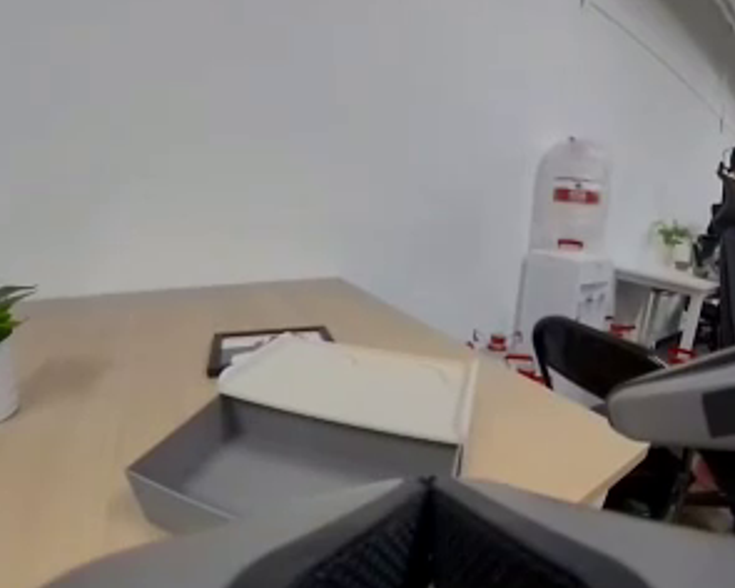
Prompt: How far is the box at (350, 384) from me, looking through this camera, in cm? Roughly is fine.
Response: Maybe 36 cm.

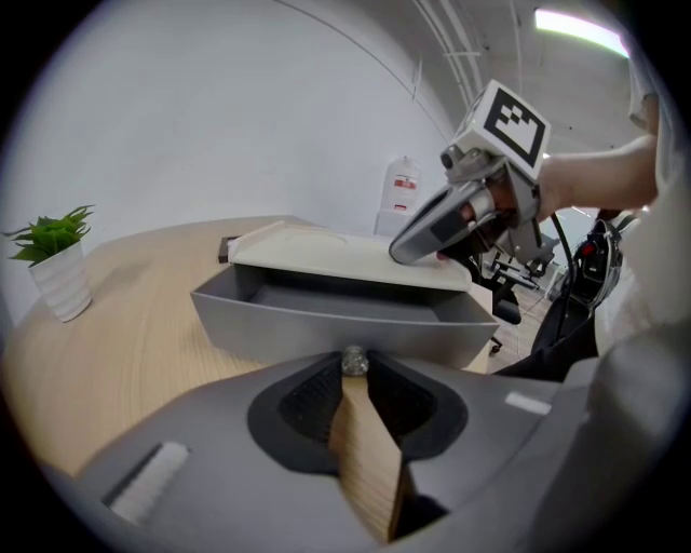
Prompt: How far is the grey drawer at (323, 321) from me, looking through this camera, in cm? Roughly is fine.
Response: Maybe 11 cm.

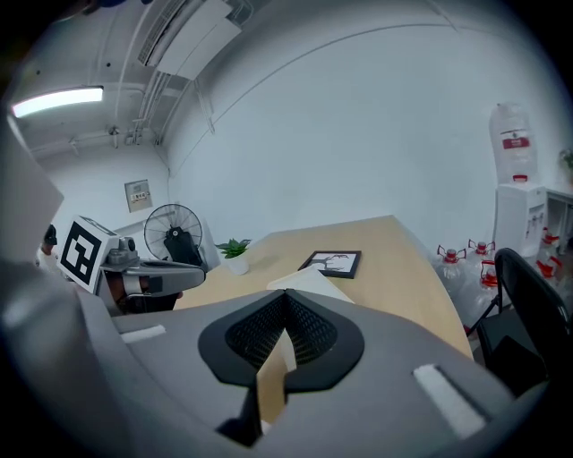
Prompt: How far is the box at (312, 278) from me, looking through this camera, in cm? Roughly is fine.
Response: Maybe 31 cm.

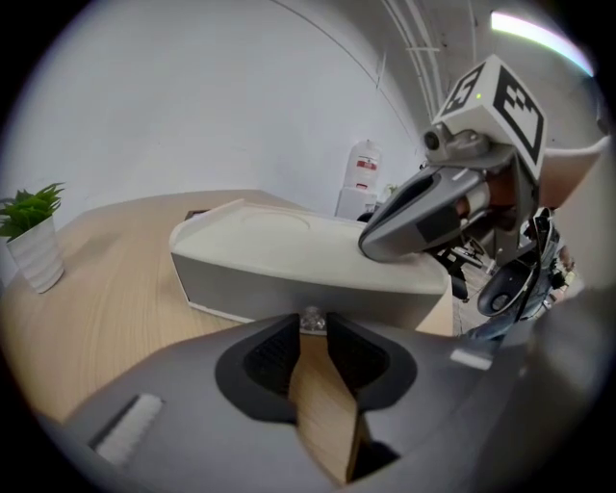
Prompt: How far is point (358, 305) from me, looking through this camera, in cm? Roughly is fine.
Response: Maybe 10 cm.

